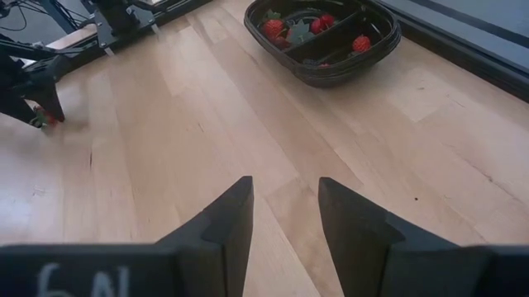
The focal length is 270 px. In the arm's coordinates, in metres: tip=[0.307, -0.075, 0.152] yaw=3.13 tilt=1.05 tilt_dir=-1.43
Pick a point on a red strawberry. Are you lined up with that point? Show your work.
Red strawberry: at (362, 42)
Spot straight below the gripper: (324, 281)
Offset right in the image ~ 0.092 m
Offset up in the image ~ 0.287 m
Image right, in the arm's axes = (cos(yaw), sin(yaw)) = (cos(3.13), sin(3.13)) = (-1.000, 0.012)
Image up, in the arm's axes = (-sin(yaw), cos(yaw)) = (-0.012, -1.000)
Move = offset right * image right + offset up * image up = 0.092 * (-1.000, 0.012) + 0.287 * (-0.012, -1.000) = (-0.095, -0.286) m
Target = tip + move = (0.307, -0.075) + (-0.095, -0.286) = (0.212, -0.361) m
Distance to move = sqrt((-0.095)**2 + (-0.286)**2) = 0.301 m
Lined up (within 0.02 m)? 0.301 >= 0.02, so no
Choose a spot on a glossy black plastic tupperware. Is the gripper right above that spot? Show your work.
Glossy black plastic tupperware: at (364, 19)
Spot straight below the gripper: (324, 281)
Offset right in the image ~ 0.102 m
Offset up in the image ~ 0.323 m
Image right, in the arm's axes = (cos(yaw), sin(yaw)) = (cos(3.13), sin(3.13)) = (-1.000, 0.012)
Image up, in the arm's axes = (-sin(yaw), cos(yaw)) = (-0.012, -1.000)
Move = offset right * image right + offset up * image up = 0.102 * (-1.000, 0.012) + 0.323 * (-0.012, -1.000) = (-0.106, -0.322) m
Target = tip + move = (0.307, -0.075) + (-0.106, -0.322) = (0.201, -0.397) m
Distance to move = sqrt((-0.106)**2 + (-0.322)**2) = 0.339 m
Lined up (within 0.02 m)? 0.339 >= 0.02, so no
